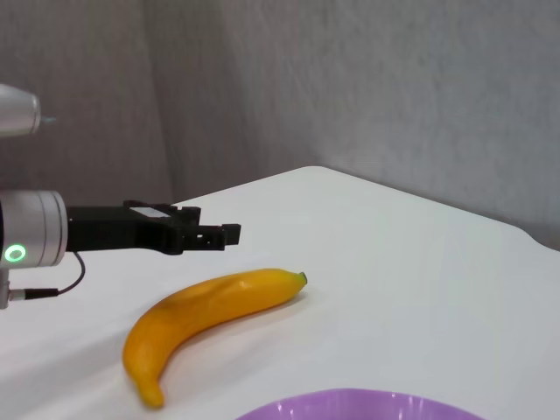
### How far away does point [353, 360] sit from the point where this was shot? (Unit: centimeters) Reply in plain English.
Maybe 43.0cm.

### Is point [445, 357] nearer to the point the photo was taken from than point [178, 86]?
Yep

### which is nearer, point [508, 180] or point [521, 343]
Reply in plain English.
Point [521, 343] is the nearer one.

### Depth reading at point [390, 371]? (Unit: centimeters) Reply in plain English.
Somewhere near 41.4cm.

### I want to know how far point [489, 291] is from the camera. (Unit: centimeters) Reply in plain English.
Maybe 51.2cm.

